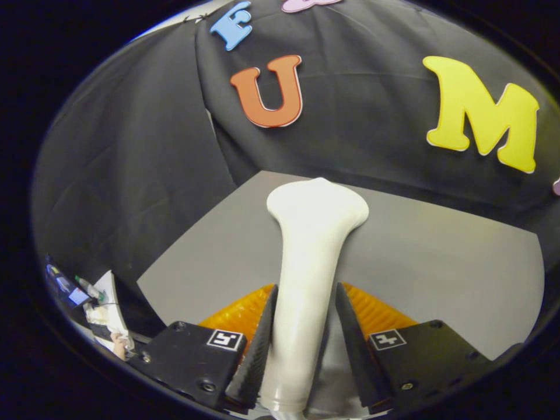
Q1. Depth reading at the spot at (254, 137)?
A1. 62.7 cm

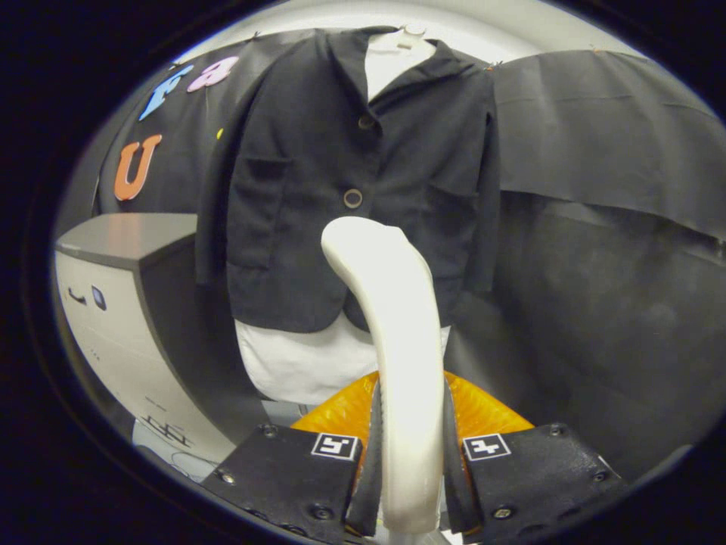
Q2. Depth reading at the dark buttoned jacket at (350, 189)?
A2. 20.8 cm

